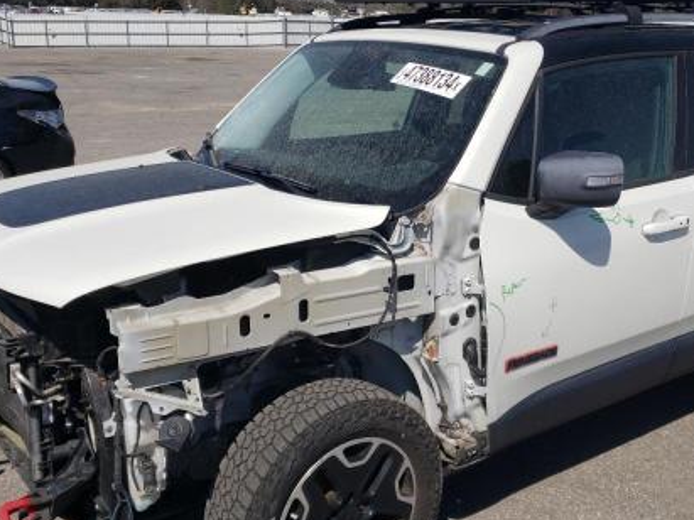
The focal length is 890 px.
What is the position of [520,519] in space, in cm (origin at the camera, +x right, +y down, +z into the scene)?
(71, 105, 356)

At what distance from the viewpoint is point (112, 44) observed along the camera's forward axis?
37445 mm

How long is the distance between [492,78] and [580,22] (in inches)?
21.4

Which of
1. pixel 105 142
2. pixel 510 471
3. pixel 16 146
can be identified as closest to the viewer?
pixel 510 471

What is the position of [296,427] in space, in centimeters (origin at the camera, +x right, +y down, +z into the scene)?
(-15, 50, 267)

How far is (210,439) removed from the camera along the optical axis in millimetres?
2949

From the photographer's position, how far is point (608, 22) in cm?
356

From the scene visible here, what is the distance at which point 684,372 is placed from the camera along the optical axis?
3.94 meters

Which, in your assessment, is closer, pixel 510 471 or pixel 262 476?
pixel 262 476

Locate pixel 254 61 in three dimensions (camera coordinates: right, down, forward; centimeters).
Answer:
(-323, -697, 3200)

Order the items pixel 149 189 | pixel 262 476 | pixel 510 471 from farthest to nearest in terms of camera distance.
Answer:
1. pixel 510 471
2. pixel 149 189
3. pixel 262 476

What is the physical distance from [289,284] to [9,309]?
104 centimetres

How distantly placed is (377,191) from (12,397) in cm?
140

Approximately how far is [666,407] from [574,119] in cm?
198

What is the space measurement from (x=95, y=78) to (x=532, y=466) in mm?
21245

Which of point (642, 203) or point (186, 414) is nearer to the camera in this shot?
point (186, 414)

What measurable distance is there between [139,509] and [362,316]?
88 centimetres

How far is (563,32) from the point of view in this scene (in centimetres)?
339

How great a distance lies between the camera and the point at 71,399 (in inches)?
113

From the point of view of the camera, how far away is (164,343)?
2514 mm

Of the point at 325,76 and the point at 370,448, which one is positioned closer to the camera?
the point at 370,448

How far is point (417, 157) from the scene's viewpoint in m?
3.18

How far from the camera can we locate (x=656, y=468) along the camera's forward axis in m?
3.94
